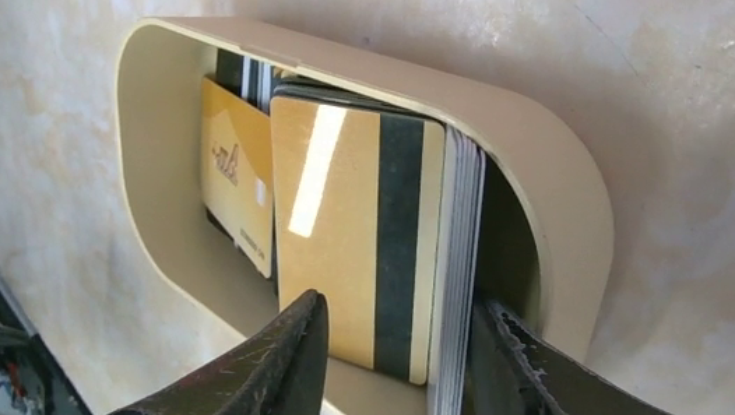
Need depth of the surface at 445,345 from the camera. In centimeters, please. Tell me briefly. Somewhere near 14.0 cm.
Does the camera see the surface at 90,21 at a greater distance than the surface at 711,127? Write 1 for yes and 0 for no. 1
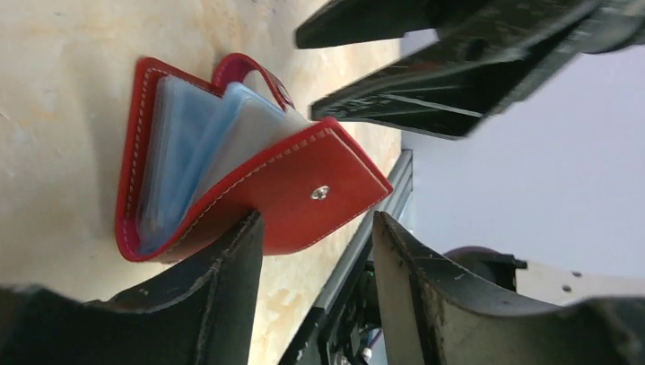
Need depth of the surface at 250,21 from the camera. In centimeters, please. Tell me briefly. Somewhere near 19.7 cm.
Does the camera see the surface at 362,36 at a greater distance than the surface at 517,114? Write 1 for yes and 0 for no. 0
